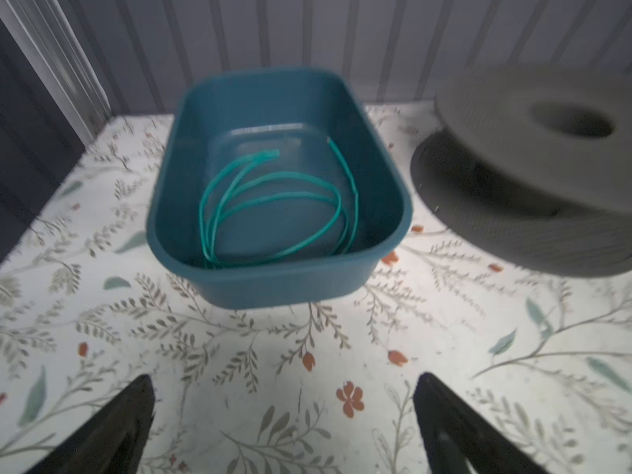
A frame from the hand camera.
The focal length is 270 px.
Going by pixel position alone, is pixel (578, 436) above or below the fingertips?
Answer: In the 2D image, pixel (578, 436) is below the fingertips.
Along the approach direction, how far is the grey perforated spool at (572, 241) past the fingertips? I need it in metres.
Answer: About 0.130 m, forward only.
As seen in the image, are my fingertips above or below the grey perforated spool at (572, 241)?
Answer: In the image, the fingertips are below the grey perforated spool at (572, 241).
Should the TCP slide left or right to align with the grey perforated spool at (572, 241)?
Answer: My answer: right.
